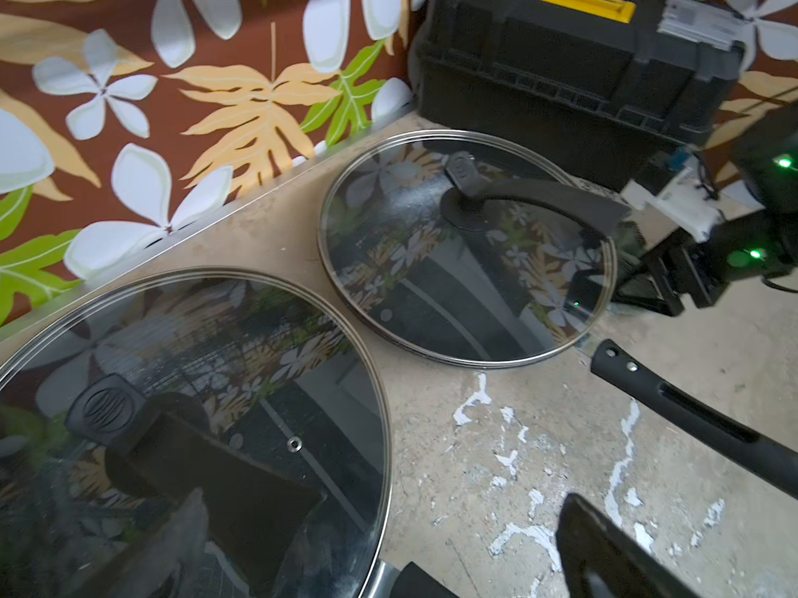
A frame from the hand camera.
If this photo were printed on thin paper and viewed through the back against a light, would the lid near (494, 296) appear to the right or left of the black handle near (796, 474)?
right

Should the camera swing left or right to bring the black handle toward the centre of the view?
right

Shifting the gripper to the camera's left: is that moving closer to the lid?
no

